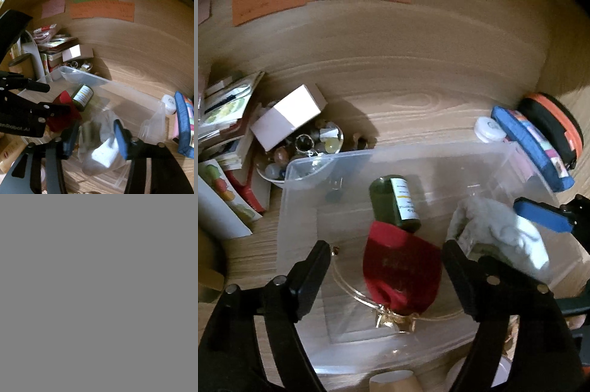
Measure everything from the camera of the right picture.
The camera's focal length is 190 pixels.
From the point at column 411, row 56, how far is the point at column 491, row 238 (cm)?
Approximately 23.1 cm.

what depth is the red pouch @ column 402, row 272 at
In cm, please.
Approximately 13.4 cm.

Camera distance of the point at column 491, row 238 (cm)?
Approximately 14.3 cm.

depth from camera for the point at column 411, row 56
In cm, please.
Approximately 19.2 cm.

How far does the camera sit from the point at column 239, row 211 (cm)?
Approximately 14.8 cm.

From where this photo was taken, how far away is the point at column 256, row 240 (cm)?
Approximately 16.8 cm.

Depth to the point at column 489, row 325, please. In cm, please.
Approximately 4.8 cm.

Where along the depth axis is the point at column 422, row 303, counting from the camera (cm)?
Approximately 13.2 cm.

